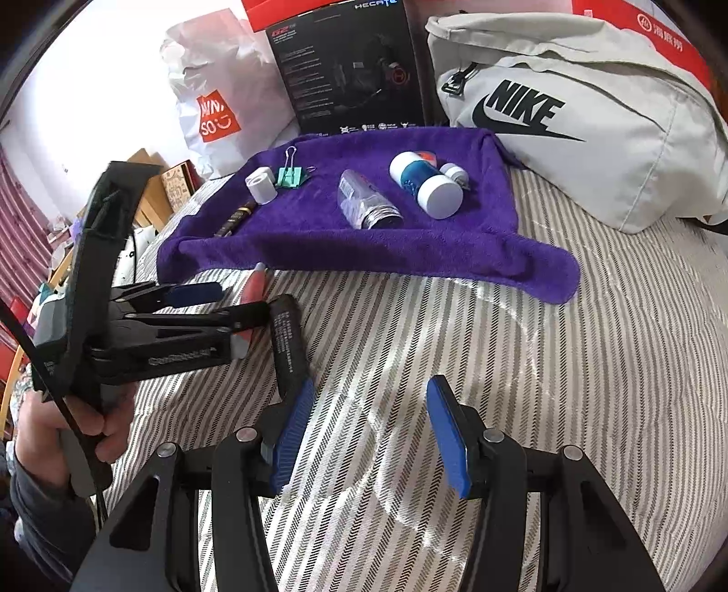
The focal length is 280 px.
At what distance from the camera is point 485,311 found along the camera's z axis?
0.557 ft

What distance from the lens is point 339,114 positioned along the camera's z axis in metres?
0.355

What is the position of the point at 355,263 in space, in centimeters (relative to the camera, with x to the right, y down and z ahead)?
(-1.0, -3.4, 20.4)

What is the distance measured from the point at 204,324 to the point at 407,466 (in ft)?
0.454

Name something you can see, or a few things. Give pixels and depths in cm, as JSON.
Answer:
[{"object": "black bar", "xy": [288, 345], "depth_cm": 17.4}]

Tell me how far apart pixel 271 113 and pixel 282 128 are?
0.126ft

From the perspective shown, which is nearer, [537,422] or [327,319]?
[537,422]

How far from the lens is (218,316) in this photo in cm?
15.4

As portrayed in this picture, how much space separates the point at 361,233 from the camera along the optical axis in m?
0.181

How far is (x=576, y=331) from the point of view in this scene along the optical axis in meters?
0.145

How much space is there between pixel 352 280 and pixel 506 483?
174mm

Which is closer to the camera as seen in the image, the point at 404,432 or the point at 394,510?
the point at 394,510

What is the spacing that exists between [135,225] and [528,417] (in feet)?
4.871

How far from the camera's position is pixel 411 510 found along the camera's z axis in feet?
0.367

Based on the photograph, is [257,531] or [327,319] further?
[327,319]

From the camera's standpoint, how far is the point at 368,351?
6.77 inches

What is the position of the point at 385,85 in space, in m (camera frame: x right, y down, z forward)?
(0.022, -0.311, 0.298)

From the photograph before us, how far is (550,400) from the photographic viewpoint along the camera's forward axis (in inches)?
5.01
